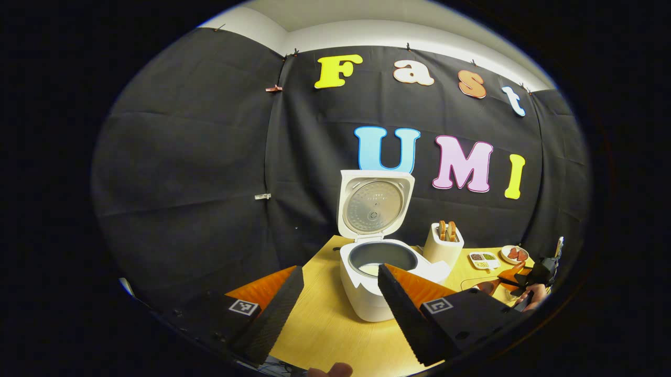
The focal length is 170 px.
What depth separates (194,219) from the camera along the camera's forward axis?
0.488 m

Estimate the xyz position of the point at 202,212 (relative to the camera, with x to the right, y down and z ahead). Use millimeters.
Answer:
(-558, 96, 528)

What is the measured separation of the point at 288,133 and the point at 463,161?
96.8cm

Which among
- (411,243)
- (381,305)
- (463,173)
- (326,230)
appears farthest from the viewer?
(326,230)

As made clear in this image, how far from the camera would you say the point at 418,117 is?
2.316ft

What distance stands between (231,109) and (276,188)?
56.3 centimetres

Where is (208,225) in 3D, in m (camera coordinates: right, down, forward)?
(-0.554, 0.161, 0.555)

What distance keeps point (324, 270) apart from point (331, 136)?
0.725m

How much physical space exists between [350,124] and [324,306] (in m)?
0.888

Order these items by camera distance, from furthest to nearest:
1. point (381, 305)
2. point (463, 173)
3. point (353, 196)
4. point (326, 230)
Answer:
point (326, 230) > point (463, 173) > point (353, 196) > point (381, 305)

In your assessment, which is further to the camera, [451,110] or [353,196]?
[451,110]

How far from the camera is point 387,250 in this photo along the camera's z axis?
504 mm

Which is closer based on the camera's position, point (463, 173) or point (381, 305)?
point (381, 305)

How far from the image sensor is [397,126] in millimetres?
749

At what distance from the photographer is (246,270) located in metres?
0.739

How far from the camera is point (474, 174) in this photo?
64.9 centimetres

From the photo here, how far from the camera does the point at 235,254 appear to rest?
68.6 cm

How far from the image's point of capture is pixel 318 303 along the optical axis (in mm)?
387

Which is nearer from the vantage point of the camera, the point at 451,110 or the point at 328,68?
the point at 451,110

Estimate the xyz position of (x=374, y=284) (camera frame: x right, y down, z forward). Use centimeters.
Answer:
(7.3, 20.8, 28.2)

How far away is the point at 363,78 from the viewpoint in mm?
729

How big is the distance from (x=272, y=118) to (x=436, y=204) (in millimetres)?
1057

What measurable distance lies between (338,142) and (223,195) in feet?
2.112
